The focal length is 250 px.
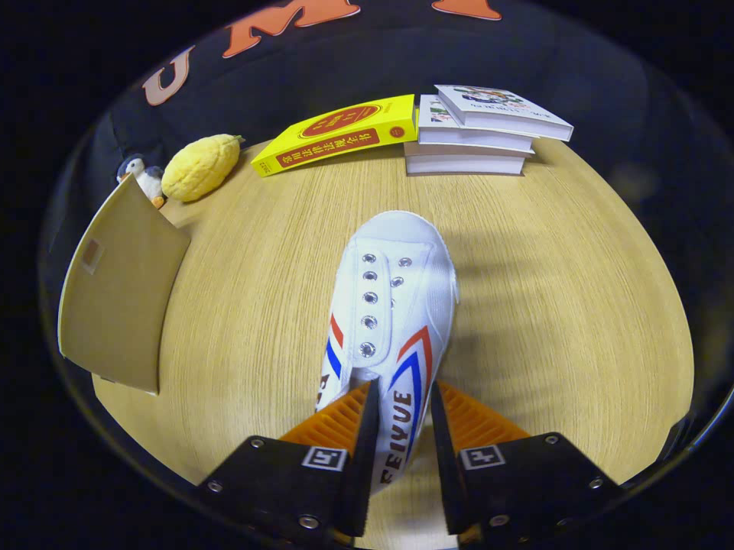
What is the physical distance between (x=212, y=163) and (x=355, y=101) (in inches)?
14.34

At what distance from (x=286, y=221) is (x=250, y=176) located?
0.726 feet

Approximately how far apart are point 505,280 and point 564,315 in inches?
2.49

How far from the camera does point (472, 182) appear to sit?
0.925 ft

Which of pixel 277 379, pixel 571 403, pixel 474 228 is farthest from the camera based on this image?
pixel 474 228

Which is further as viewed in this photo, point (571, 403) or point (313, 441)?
point (571, 403)

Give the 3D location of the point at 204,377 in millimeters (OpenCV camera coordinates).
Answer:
(-168, 112, 192)

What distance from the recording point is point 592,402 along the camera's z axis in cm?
10.6

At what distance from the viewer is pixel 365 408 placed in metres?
0.109

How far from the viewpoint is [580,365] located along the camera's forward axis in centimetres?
12.8

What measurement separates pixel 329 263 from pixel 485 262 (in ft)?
0.479

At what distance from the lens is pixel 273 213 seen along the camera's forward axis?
1.031 feet

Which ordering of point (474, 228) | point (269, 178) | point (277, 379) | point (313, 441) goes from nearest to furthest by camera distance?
1. point (313, 441)
2. point (277, 379)
3. point (474, 228)
4. point (269, 178)

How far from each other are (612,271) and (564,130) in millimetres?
216

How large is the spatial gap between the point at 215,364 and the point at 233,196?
32.4 centimetres

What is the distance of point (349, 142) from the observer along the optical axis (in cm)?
30.6

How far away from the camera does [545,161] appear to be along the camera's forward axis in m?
0.292

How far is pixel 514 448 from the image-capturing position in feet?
0.182

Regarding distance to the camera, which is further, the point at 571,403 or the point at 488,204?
the point at 488,204

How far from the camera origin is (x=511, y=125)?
21.3cm

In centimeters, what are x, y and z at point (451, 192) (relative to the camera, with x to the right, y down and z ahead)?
(9.8, -11.5, 27.5)

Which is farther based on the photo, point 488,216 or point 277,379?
point 488,216

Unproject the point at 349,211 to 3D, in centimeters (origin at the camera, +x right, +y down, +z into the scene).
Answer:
(-2.2, -8.5, 28.4)
